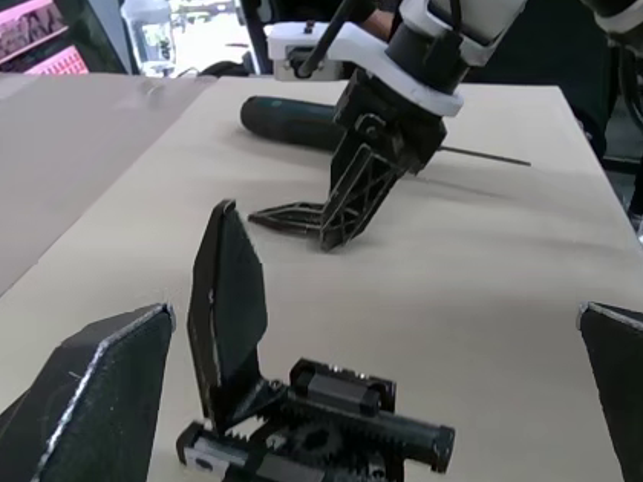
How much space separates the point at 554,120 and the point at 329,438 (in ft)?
1.612

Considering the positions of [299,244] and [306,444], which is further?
[299,244]

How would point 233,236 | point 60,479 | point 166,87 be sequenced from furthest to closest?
point 166,87 → point 233,236 → point 60,479

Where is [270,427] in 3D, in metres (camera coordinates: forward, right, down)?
(0.196, -0.017, 0.062)

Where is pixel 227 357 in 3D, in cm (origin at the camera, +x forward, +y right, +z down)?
(17.3, -2.7, 3.4)

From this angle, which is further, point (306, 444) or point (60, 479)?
point (306, 444)

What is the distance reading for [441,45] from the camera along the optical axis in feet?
1.167

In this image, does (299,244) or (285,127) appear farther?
(285,127)

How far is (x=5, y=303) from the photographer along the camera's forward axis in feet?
1.161

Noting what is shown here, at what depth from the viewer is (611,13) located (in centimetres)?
34.4

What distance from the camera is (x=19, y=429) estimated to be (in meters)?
0.064

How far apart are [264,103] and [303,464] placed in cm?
43.0

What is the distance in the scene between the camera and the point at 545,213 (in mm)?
431

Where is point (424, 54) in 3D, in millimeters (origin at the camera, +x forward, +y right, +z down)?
(362, 61, -109)

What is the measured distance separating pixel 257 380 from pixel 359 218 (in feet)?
0.671

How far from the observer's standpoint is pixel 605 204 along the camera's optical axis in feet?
1.444

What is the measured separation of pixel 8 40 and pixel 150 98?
40.1cm

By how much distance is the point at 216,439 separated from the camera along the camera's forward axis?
0.615 feet

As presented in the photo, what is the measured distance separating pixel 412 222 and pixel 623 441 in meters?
0.342

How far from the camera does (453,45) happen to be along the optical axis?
0.356m

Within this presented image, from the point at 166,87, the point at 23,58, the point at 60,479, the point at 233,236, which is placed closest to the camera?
the point at 60,479

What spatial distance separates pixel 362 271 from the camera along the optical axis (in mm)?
372

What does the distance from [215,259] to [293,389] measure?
0.220 ft
